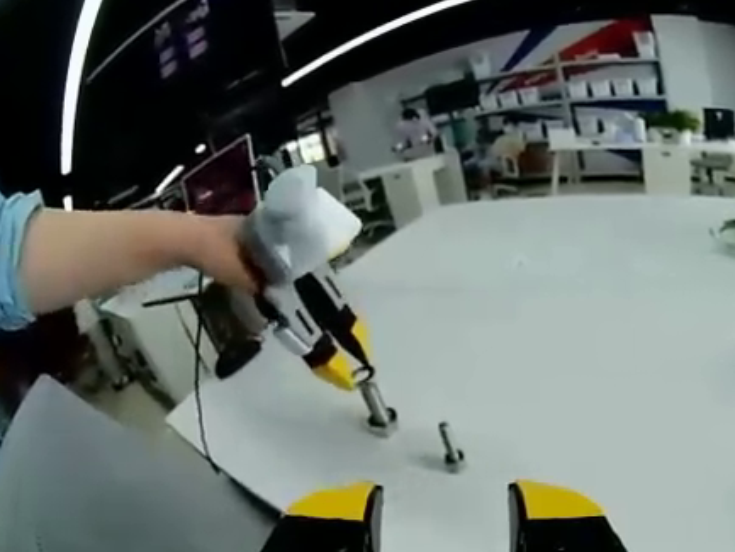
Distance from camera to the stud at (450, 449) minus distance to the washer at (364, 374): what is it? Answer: Around -6.7 cm
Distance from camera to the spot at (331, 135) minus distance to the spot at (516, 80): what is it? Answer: Around 160.3 cm
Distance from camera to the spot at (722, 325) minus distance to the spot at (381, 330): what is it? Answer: Around -30.2 cm
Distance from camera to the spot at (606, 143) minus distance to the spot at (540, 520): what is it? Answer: Around 228.7 cm
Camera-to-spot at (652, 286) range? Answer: Around 44.2 cm
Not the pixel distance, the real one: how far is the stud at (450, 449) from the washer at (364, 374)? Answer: Around 11.6 cm
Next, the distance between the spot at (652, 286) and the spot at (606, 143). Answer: Around 267.3 cm
